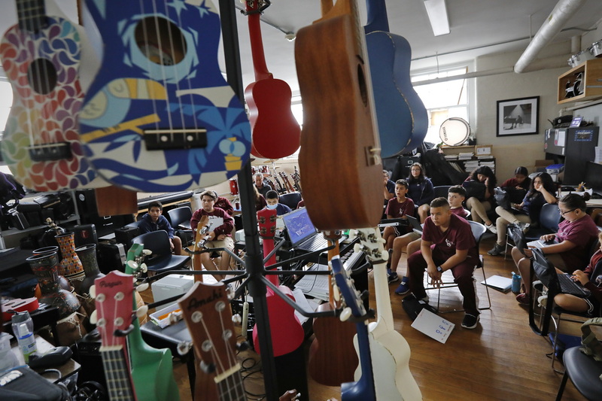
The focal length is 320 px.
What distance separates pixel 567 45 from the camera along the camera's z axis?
5.79 m

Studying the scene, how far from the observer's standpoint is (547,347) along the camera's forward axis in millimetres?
2447

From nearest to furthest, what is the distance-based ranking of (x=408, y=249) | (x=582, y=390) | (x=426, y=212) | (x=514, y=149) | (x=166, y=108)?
1. (x=166, y=108)
2. (x=582, y=390)
3. (x=408, y=249)
4. (x=426, y=212)
5. (x=514, y=149)

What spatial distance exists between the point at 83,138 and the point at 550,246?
11.3 ft

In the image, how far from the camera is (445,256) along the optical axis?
10.1 feet

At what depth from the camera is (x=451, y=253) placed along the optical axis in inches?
120

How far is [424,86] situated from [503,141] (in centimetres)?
212

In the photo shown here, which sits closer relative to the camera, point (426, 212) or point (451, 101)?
point (426, 212)

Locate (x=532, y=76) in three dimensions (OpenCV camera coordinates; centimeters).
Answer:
(460, -247, 628)

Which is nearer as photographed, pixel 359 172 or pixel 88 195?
pixel 359 172

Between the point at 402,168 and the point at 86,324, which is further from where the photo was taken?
the point at 402,168

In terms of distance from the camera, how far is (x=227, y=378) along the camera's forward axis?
2.03ft

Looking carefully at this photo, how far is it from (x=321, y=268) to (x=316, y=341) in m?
1.47

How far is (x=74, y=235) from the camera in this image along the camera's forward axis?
369cm

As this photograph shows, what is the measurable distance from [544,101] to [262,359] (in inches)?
306

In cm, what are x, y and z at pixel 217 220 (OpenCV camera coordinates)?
(-104, 24, 395)

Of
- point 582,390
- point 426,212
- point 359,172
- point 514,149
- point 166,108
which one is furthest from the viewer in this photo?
point 514,149

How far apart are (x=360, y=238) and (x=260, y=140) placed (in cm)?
43

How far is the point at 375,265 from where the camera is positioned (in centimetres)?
95

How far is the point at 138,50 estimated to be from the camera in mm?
464

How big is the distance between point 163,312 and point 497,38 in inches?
254

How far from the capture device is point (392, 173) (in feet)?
22.2

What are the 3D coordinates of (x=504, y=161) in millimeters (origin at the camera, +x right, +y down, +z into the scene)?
(4346, -835, 6742)
